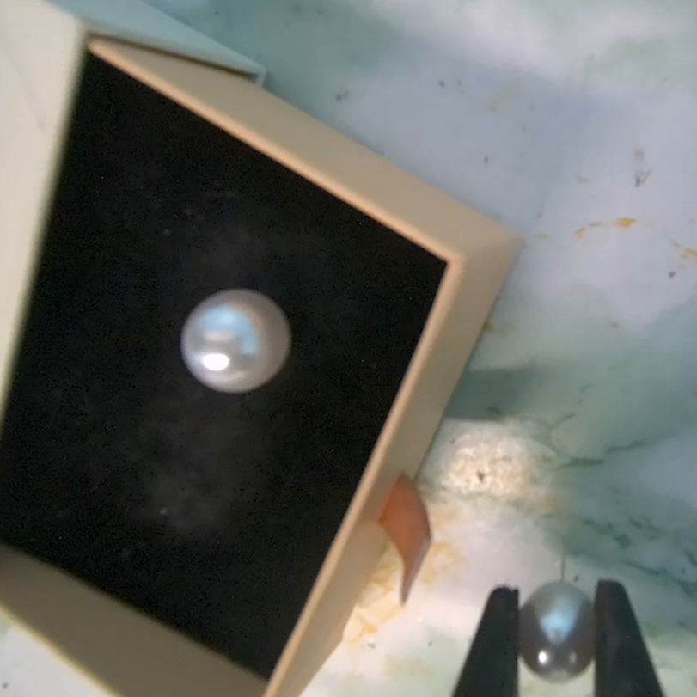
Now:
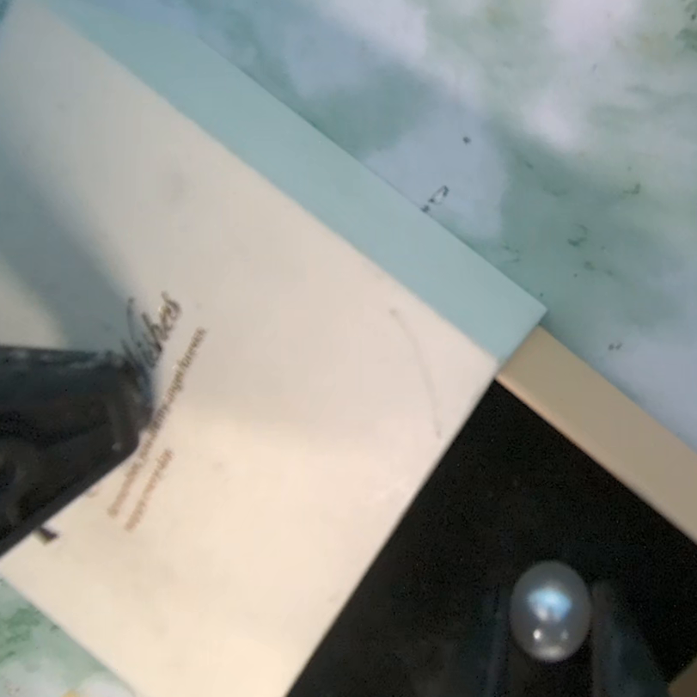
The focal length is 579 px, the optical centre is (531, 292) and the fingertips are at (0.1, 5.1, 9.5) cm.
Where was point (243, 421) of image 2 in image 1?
out of view
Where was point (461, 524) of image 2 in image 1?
[145, 276]
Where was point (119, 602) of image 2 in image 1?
out of view
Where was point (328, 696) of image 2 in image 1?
[62, 514]
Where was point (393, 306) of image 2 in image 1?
out of view
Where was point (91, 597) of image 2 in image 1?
out of view
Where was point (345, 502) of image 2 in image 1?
out of view
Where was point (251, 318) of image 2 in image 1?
out of view
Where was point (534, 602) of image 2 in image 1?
[206, 324]
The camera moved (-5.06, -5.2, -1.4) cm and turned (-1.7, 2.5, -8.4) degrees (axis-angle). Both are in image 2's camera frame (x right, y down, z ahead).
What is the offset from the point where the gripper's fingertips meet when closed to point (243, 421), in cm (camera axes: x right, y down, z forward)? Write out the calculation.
Match in image 1: out of view, so can't triangulate
Depth ≈ 9.4 cm
Right of the camera = (x - centre x) * depth / focal length = (243 - 531) * 9.4 / 579 = -4.7 cm
Down from the camera = (y - centre y) * depth / focal length = (421 - 292) * 9.4 / 579 = 2.1 cm
Offset = (right, down, depth) - fingertips = (-4.7, 2.1, 9.4) - (0.1, 5.1, 9.5) = (-4.8, -3.0, -0.1) cm
Between the fingers? no
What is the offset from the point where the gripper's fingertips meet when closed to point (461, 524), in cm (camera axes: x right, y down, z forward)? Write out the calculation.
Match in image 1: (145, 276)
Lens distortion: small
Without the rotation = (145, 276) rotated by (1.7, -2.5, 8.4) degrees = (114, 198)
Shift in x = 114 - 461 = -347 px
Pixels from centre = 114 - 531 = -417 px
Depth = (focal length * move right - pixels from centre * move ahead) / shift = (579 * (-5.06) - (-417) * (-1.4)) / (-347) = (-2929.74 - 583.8) / (-347) = -3513.54 / (-347) = 10.1 cm
Right of the camera ≈ -1.2 cm
Down from the camera ≈ 3.8 cm
Offset = (right, down, depth) - fingertips = (-1.2, 3.8, 10.1) - (0.1, 5.1, 9.5) = (-1.3, -1.3, 0.6) cm
Between the fingers? maybe
